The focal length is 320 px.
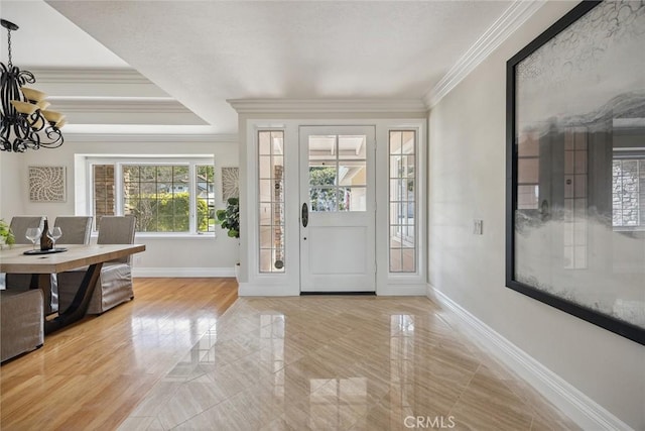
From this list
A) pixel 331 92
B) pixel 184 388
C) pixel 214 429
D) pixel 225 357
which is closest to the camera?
pixel 214 429

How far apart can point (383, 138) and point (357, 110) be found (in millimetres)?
475

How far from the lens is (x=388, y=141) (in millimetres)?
3941

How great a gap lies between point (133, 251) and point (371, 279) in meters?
2.83

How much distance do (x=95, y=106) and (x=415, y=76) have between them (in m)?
4.26

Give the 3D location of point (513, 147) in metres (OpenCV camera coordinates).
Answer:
(1.24, -0.44, 2.05)

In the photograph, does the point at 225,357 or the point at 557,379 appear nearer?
the point at 557,379

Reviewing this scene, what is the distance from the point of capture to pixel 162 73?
2.94m

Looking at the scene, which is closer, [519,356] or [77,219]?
[519,356]

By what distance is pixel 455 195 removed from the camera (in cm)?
304

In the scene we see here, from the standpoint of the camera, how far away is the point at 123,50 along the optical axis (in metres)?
2.52

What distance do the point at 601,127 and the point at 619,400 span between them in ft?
3.93

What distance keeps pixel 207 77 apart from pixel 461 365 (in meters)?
3.30

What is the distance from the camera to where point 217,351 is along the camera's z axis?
2443 millimetres

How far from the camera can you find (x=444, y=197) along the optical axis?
3.30 meters

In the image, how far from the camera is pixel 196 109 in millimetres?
4016

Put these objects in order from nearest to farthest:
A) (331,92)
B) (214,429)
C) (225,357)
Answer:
1. (214,429)
2. (225,357)
3. (331,92)

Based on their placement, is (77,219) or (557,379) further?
(77,219)

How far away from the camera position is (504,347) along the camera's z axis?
2225 millimetres

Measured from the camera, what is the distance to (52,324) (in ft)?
9.82

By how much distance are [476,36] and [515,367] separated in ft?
7.73

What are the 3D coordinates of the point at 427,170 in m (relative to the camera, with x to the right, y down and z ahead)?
(1.29, -0.55, 3.86)

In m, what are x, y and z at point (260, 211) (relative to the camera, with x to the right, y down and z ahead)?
(-0.79, -0.05, 4.02)
